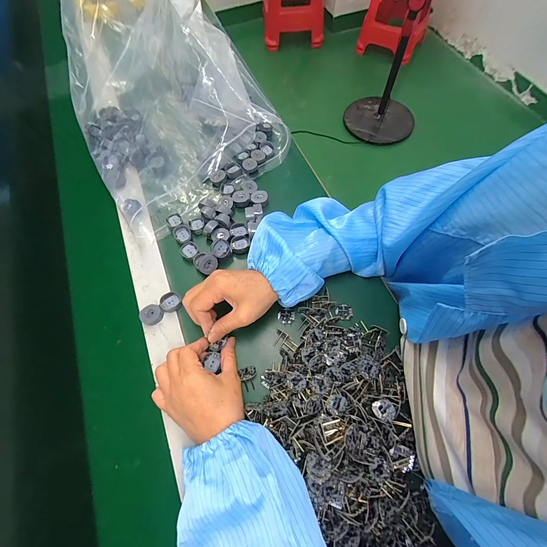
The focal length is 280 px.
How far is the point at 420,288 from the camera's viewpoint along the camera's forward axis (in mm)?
323

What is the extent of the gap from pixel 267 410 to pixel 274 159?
416mm

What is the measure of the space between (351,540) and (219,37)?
715mm

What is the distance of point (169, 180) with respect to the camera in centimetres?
48.7

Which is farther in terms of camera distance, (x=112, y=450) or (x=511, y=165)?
(x=112, y=450)

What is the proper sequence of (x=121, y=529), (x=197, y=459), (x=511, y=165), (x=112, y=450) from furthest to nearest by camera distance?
(x=112, y=450)
(x=121, y=529)
(x=197, y=459)
(x=511, y=165)

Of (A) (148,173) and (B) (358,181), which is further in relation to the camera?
(B) (358,181)

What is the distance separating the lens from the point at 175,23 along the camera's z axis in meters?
0.39

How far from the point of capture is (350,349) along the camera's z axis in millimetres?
352

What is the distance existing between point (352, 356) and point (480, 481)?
154 mm

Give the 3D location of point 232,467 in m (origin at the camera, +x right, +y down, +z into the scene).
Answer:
(-0.038, 0.178, 0.252)

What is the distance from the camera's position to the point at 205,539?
25.0 centimetres

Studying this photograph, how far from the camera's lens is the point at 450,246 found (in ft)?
0.92

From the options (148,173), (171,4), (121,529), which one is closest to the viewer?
(121,529)

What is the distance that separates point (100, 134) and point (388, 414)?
625 millimetres

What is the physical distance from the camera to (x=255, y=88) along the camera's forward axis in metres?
0.52

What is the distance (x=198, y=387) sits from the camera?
0.29 m

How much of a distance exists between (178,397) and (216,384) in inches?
1.62

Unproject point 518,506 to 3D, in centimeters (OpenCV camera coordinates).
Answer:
(17.0, 16.1, 19.1)

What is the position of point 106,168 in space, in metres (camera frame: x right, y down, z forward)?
(-0.286, -0.181, 0.475)

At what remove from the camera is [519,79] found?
1.50 metres

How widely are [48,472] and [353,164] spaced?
168.7 cm

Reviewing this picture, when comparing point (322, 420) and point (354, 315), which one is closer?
point (322, 420)
